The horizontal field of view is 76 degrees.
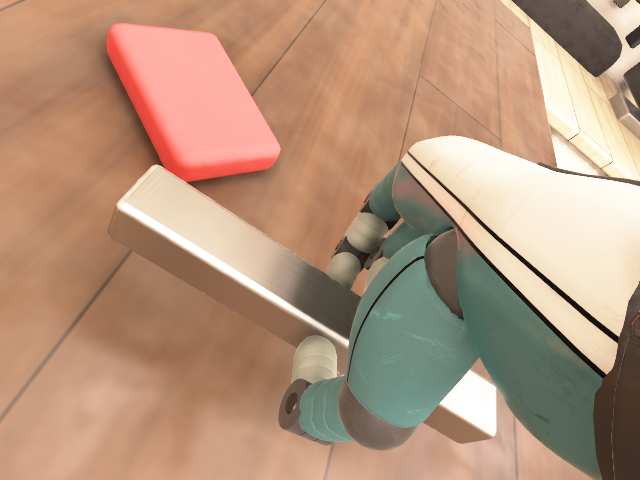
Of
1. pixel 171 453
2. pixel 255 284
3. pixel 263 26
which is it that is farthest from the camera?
pixel 263 26

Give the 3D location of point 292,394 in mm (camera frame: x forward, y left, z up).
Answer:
(139, 9, -52)

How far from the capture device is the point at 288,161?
30.7 cm

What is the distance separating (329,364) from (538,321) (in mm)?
98

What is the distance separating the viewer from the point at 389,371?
94 millimetres

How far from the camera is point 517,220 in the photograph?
2.82 inches

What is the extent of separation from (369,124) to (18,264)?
301mm

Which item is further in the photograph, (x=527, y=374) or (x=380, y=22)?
(x=380, y=22)

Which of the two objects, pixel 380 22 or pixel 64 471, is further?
pixel 380 22

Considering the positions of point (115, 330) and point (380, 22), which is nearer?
point (115, 330)

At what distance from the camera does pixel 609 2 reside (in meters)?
1.607

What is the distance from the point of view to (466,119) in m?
0.516

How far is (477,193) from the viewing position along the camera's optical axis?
8.7cm

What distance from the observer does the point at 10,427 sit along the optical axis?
0.155 meters

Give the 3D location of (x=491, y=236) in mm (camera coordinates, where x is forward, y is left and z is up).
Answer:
(74, -31, 1)

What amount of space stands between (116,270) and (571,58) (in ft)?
6.060

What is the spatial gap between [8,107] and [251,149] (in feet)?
0.419

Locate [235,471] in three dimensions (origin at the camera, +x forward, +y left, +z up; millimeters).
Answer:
(188, 38, -105)

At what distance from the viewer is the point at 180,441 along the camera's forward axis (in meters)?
0.182

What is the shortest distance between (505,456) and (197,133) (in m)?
0.287

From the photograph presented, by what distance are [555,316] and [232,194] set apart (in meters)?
0.228

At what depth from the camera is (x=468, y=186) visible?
0.300 feet

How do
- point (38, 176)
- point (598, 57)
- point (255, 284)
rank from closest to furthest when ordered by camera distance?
point (255, 284)
point (38, 176)
point (598, 57)
